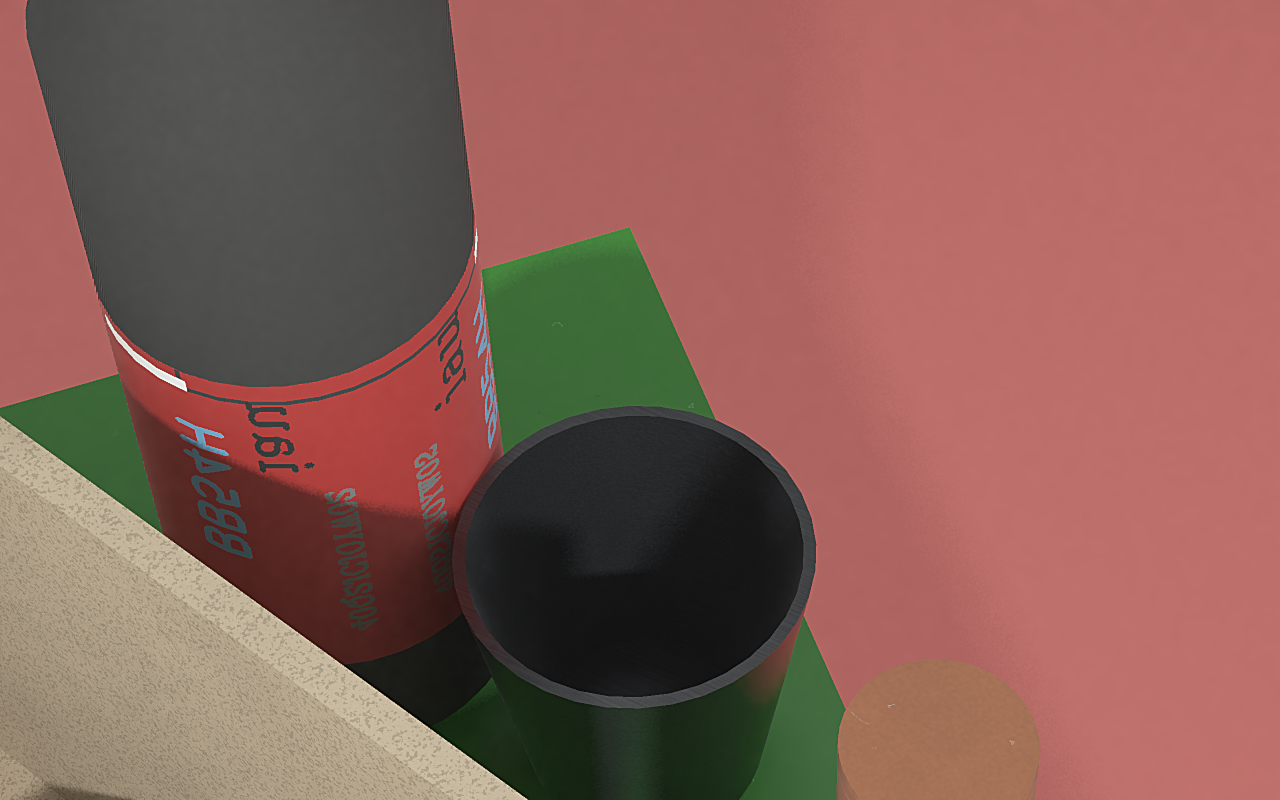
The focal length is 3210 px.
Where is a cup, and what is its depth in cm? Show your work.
Position in the image: (637, 600)
Edges: (460, 603), (806, 603)
Apparent size = 806 - 460 = 346 px
True size ≈ 8.1 cm
Distance from the camera = focal length × true size / apparent size = 3210 × 8.1 / 346 = 75.1 cm
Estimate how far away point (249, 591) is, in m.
0.78
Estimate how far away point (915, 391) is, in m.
1.92
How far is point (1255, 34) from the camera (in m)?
2.09
